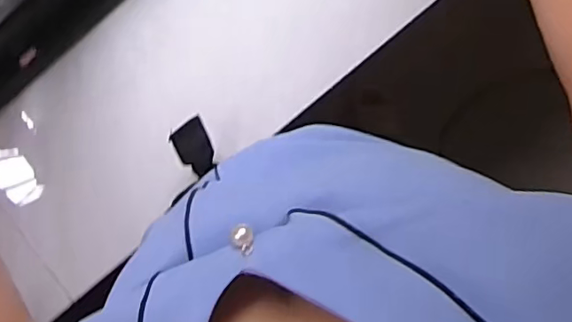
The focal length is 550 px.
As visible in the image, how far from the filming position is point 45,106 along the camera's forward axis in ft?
1.682

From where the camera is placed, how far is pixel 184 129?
45.7 cm

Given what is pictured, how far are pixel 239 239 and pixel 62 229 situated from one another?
350mm

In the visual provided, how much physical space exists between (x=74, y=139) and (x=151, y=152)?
77mm

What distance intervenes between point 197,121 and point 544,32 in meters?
0.270

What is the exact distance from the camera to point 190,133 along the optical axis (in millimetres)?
461

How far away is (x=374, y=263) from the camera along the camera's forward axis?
23.9 centimetres

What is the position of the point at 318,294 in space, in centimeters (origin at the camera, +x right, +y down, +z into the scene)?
(1.1, 5.2, 22.8)

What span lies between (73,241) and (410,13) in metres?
0.382

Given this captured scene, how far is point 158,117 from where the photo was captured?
50.8cm

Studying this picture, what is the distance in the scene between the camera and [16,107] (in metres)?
0.513

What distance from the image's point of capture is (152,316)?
24.0 centimetres

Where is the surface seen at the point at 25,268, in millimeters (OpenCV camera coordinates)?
(-266, 110, 541)

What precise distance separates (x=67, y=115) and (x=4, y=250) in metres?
0.156

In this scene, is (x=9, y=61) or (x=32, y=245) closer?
(x=9, y=61)

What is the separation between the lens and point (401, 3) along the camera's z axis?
0.500 metres

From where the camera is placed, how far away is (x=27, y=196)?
525 mm

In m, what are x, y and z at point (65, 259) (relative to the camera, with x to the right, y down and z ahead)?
(-0.218, 0.097, 0.527)

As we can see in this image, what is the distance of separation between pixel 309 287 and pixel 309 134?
0.251m
